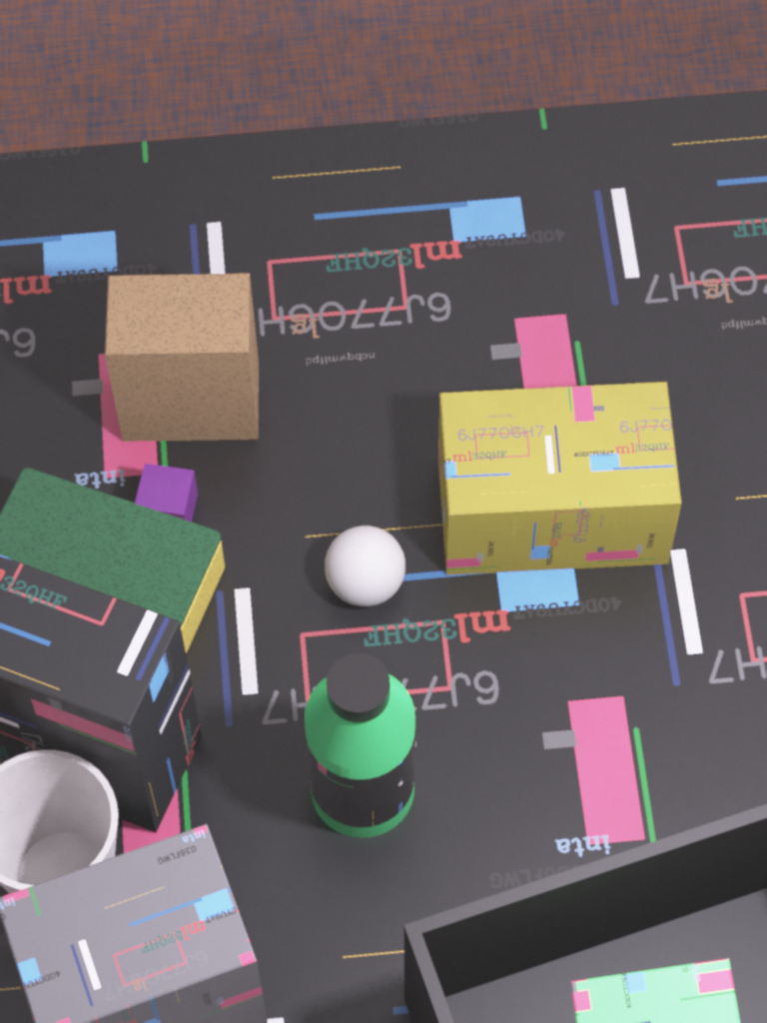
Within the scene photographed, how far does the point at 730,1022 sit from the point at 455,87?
129.7cm

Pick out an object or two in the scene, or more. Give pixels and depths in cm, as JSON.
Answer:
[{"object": "box", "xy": [183, 357], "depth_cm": 131.4}, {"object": "block", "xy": [168, 491], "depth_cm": 135.0}]

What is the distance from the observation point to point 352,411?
4.601 feet

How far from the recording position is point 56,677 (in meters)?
1.172

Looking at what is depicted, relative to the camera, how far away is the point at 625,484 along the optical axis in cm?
129.8

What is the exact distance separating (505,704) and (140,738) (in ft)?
0.730

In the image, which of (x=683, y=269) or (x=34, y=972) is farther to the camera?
(x=683, y=269)

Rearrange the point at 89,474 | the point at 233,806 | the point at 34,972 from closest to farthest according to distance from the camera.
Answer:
the point at 34,972 → the point at 233,806 → the point at 89,474

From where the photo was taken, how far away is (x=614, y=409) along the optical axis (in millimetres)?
1318

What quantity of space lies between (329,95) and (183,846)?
1289 millimetres

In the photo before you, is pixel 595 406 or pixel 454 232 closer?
pixel 595 406

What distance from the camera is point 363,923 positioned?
1267 millimetres

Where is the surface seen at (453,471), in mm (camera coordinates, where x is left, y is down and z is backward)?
(-36, -21, -1302)

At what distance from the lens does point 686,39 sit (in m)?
2.308

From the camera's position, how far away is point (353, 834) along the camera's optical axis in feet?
4.216

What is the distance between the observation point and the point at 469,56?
2.301 metres

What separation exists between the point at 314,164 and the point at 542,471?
0.283 metres

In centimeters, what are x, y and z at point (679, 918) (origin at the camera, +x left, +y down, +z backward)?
(-14.9, 20.5, -126.4)
